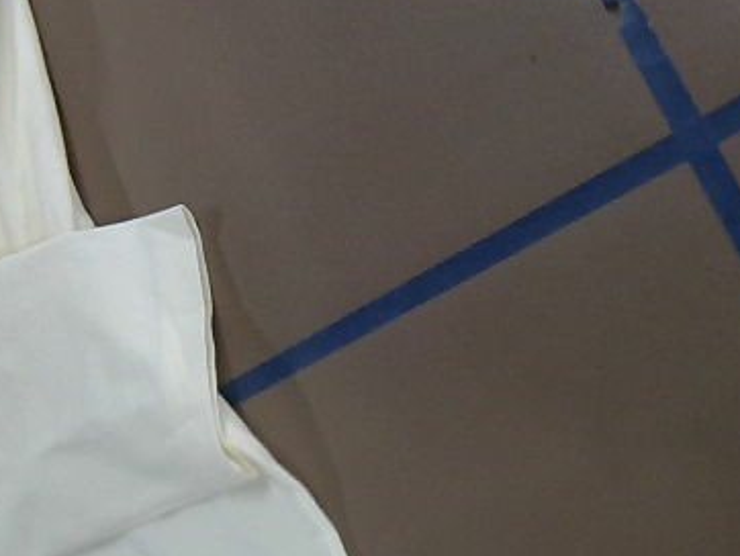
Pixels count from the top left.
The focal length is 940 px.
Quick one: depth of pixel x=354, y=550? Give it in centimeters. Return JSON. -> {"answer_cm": 34.3}
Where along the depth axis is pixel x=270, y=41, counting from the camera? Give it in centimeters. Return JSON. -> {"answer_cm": 36.9}
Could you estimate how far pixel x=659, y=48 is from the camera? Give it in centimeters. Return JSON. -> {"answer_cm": 30.5}
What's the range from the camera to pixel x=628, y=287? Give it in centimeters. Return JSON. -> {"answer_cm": 30.5}
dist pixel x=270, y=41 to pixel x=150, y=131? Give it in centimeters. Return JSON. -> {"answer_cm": 6.5}
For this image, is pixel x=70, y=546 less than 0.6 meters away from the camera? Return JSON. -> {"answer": true}
